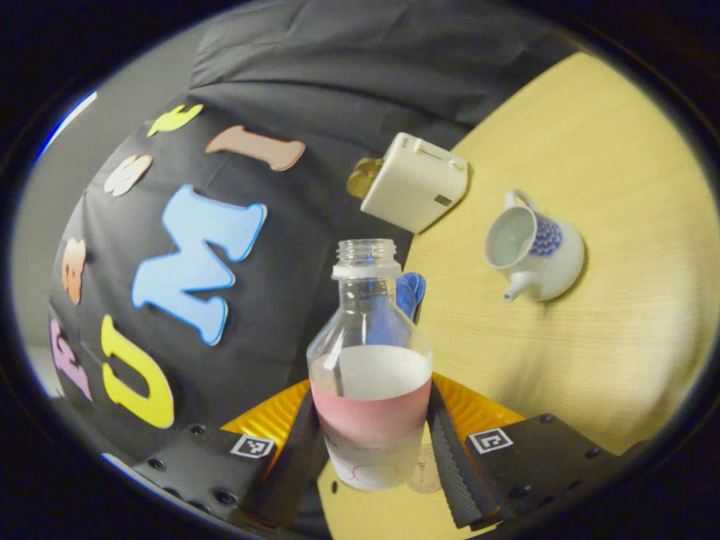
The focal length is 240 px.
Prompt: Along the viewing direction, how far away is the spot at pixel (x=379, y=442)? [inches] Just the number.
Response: 3.6

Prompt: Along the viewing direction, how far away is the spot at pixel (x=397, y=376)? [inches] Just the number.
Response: 3.7

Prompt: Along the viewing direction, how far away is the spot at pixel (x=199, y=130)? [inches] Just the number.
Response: 20.7

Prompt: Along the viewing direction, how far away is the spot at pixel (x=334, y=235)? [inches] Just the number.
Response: 21.6

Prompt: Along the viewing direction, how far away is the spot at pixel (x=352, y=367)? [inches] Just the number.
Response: 3.8

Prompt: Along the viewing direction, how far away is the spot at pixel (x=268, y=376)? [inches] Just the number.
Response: 18.3

